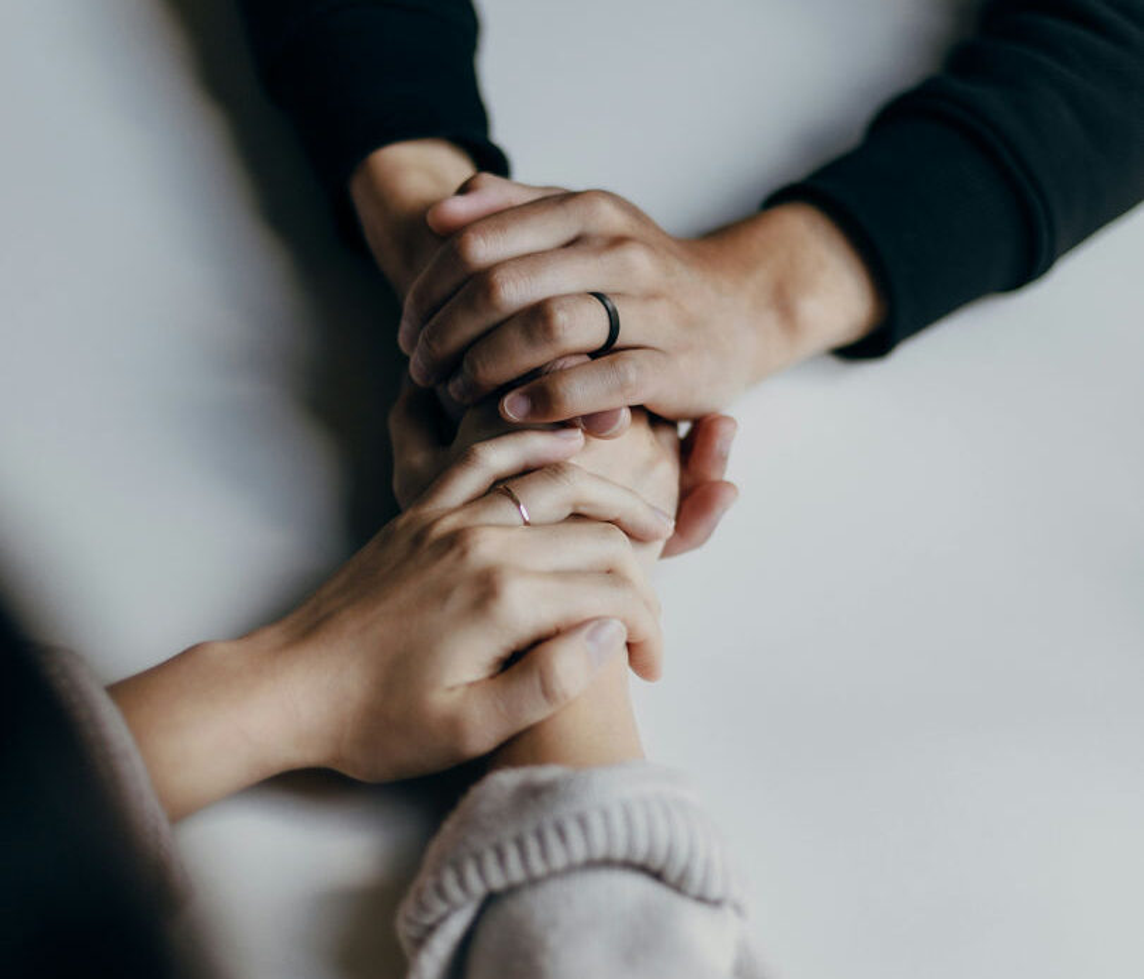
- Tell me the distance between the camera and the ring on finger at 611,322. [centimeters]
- 59.5 centimeters
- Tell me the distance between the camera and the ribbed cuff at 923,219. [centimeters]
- 65.8 centimeters
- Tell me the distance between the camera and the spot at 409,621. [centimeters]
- 52.7 centimeters
